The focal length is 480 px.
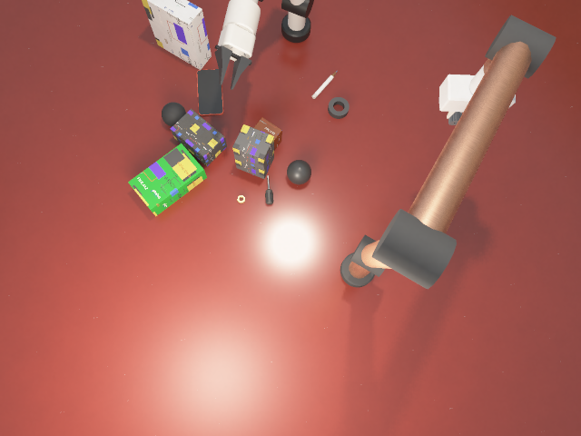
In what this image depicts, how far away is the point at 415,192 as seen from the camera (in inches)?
52.06

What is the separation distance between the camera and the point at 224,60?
3.373 feet

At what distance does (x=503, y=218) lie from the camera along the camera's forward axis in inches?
51.61

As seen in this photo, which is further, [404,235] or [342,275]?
[342,275]

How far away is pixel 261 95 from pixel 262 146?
263 mm

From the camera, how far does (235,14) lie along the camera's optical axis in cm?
103.9

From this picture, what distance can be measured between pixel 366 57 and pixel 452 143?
0.90m

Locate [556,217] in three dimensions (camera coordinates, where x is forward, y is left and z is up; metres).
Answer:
(1.317, -0.726, 0.001)

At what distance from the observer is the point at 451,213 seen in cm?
56.9

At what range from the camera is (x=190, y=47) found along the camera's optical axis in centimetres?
131.3

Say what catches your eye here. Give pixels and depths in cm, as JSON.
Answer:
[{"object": "phone", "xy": [209, 93], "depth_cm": 137.3}, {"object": "box", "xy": [168, 179], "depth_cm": 124.0}, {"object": "ball", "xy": [172, 113], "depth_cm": 129.0}]

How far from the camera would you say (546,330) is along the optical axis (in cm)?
123.2

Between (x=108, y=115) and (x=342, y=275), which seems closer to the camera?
(x=342, y=275)

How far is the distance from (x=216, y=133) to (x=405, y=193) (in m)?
0.54

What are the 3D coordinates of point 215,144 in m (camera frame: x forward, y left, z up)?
(1.269, 0.197, 0.193)

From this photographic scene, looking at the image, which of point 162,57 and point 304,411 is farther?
point 162,57

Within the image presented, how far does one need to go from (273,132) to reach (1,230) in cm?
75.3

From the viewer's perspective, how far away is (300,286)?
1.24m
